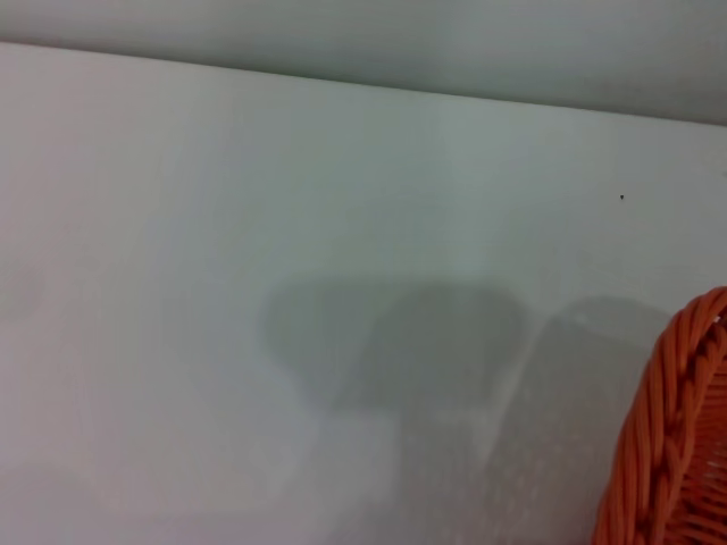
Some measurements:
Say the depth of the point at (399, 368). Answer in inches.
Relative to the camera, the point at (399, 368) sits at a depth of 10.3 in.
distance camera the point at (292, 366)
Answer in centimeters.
From the viewpoint of this photo, the point at (292, 366) is 26.1 cm away.
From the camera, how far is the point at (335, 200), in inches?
The point at (335, 200) sits 11.7 in from the camera.
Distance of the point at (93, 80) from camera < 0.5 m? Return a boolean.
True
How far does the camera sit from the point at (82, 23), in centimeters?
The estimated depth of the point at (82, 23) from the camera is 31.8 cm.
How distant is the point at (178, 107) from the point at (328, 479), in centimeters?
Measured in 3D, the distance from the point at (328, 479) to the point at (178, 107) is 17.9 cm.
